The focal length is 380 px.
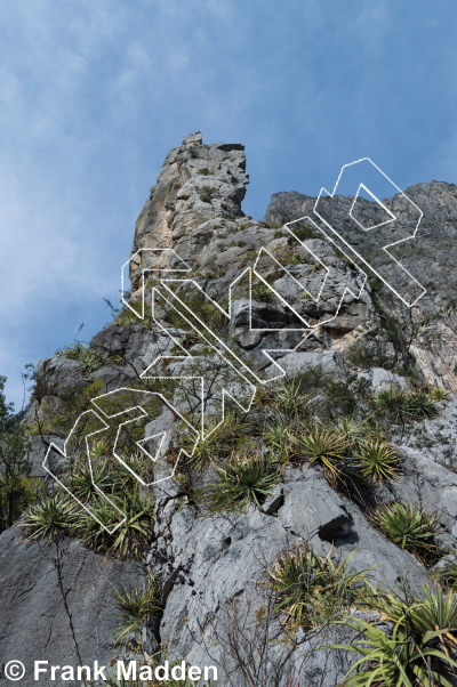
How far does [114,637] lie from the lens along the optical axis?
650 centimetres

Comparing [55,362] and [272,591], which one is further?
[55,362]

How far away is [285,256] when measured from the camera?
57.0 ft

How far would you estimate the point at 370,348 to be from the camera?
40.7ft

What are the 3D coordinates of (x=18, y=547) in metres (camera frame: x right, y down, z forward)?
(-4.38, 4.26, 7.95)

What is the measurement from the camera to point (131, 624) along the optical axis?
21.3 feet

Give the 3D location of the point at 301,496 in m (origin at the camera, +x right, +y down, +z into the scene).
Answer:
(1.24, 2.63, 6.50)

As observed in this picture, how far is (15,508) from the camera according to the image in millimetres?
9680

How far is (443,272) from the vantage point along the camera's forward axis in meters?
48.3

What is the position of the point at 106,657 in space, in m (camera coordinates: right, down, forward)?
(-2.01, 5.20, 6.29)

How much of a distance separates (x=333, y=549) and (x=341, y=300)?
1000 cm

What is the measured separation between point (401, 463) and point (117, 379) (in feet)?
33.5

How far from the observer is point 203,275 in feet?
60.8

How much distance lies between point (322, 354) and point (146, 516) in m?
6.82

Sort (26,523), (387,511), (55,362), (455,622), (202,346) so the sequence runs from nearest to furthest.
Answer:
(455,622), (387,511), (26,523), (202,346), (55,362)

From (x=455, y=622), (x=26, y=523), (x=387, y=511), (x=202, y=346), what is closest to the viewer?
(x=455, y=622)

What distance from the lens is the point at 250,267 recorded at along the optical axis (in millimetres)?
17328

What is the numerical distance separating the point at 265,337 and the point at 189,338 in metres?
2.85

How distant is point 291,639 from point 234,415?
4.82 meters

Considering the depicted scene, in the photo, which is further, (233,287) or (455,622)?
(233,287)

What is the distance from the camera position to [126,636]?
6477 millimetres

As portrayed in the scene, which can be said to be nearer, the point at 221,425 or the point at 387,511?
the point at 387,511

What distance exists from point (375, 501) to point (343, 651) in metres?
3.52
